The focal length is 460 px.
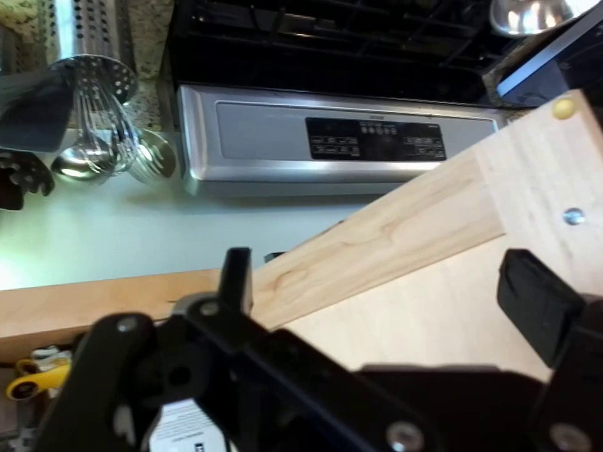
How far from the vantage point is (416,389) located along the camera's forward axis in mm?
91

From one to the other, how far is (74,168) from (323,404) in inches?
26.66

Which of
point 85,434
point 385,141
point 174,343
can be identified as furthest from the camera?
point 385,141

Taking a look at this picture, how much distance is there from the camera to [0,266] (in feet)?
2.225

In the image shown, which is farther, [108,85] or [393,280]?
[108,85]

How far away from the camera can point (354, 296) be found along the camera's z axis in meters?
0.333

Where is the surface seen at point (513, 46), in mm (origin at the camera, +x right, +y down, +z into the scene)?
(479, -406, 1054)

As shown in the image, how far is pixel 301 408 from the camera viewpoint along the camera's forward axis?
0.080 metres

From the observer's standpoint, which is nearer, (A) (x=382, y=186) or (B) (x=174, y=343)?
(B) (x=174, y=343)

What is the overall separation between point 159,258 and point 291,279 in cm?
46.1

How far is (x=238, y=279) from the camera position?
0.132 meters

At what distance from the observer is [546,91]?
127.7 centimetres

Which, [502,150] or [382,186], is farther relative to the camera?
[382,186]

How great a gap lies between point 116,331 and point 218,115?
2.257 ft

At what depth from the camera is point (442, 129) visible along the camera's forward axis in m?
0.976

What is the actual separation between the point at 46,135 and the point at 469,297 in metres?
0.495

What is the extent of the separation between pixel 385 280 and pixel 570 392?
9.22 inches

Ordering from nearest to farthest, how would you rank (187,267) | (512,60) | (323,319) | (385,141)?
(323,319), (187,267), (385,141), (512,60)

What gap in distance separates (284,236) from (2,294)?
0.551 meters

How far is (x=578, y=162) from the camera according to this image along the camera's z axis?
0.758 feet

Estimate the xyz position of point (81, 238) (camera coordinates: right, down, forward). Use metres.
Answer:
(-0.358, 0.020, 0.741)

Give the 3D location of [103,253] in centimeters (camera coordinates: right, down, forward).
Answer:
(-32.3, 4.6, 74.5)

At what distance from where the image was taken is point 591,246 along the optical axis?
0.225 m
